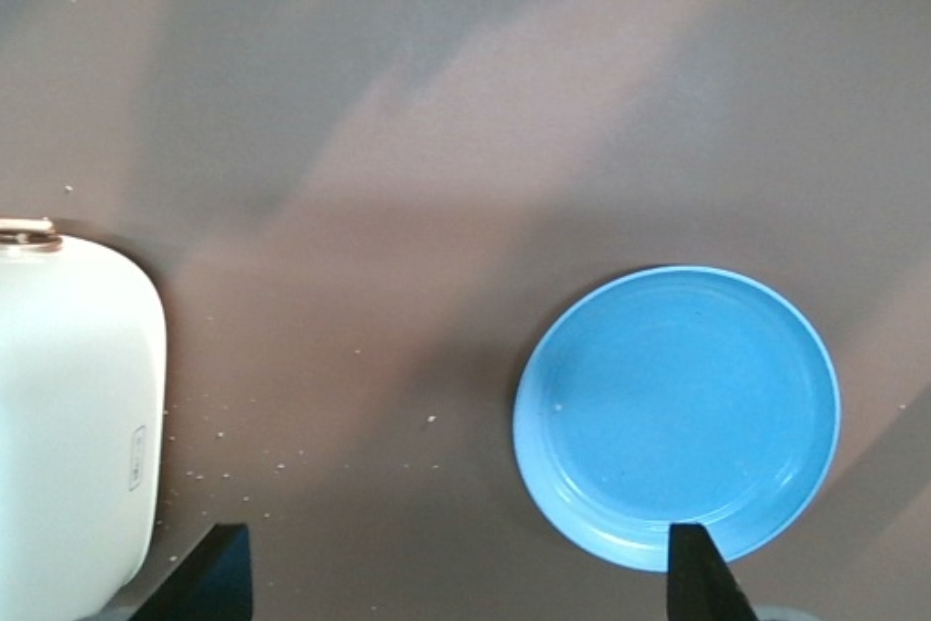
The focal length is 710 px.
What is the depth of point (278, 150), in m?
0.419
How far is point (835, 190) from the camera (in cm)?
43.0
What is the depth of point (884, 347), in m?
0.450
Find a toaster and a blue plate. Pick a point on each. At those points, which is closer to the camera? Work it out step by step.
Toaster: pixel (39, 322), depth ~ 32.0 cm
Blue plate: pixel (679, 395), depth ~ 44.8 cm
Comparison: 32.0 < 44.8
Closer: toaster
